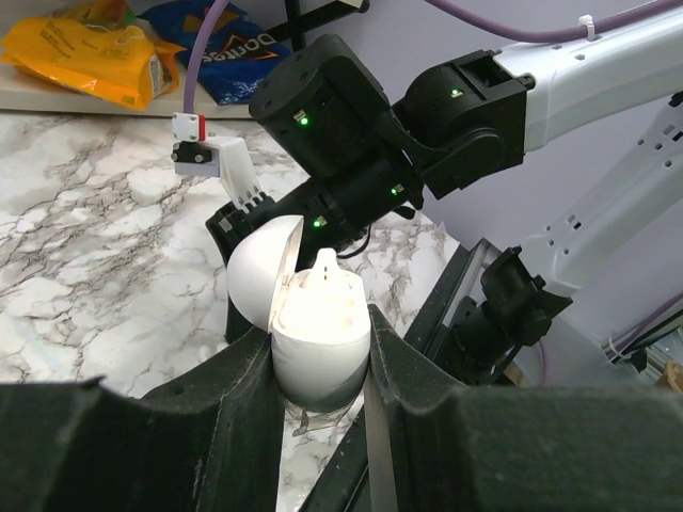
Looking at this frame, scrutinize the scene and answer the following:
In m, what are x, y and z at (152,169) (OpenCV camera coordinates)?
(-0.224, -0.107, 0.485)

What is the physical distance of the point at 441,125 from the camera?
25.9 cm

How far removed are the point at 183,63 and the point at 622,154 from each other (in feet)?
2.272

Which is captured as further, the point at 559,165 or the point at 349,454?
the point at 559,165

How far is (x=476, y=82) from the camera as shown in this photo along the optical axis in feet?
0.872

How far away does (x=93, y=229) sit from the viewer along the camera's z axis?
0.387m

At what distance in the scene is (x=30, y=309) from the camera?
311 millimetres

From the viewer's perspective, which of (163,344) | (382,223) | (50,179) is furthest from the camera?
(382,223)

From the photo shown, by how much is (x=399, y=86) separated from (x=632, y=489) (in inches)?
30.74

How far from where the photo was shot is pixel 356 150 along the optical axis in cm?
26.9

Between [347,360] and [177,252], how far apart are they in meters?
0.368

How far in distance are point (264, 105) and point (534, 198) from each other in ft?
1.970

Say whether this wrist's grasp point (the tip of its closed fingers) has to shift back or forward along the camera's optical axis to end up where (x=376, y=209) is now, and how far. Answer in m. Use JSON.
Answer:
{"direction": "forward", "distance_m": 0.150}

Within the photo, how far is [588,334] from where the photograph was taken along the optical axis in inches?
29.22

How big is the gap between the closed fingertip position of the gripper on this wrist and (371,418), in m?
0.057

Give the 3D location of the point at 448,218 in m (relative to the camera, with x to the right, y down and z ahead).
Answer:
(0.200, -0.083, 0.802)

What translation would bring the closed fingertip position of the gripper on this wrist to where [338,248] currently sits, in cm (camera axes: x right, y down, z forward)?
(0.2, -2.9, 17.1)

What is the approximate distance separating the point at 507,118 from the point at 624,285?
58.4 cm

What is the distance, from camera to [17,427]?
3.2cm

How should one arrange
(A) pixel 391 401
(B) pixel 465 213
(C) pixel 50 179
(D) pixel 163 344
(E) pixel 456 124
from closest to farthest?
1. (A) pixel 391 401
2. (E) pixel 456 124
3. (D) pixel 163 344
4. (C) pixel 50 179
5. (B) pixel 465 213

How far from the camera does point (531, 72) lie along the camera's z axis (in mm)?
258

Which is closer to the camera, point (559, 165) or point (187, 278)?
point (187, 278)

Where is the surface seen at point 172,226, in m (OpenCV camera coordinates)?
(-0.181, -0.036, 0.439)

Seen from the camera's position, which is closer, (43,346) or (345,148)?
(345,148)

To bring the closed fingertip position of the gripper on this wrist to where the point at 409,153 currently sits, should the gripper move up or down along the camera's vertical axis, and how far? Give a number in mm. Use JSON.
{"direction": "up", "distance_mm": 88}

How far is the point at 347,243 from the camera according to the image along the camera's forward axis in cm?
32.1

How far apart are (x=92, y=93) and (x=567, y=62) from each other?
44.3 cm
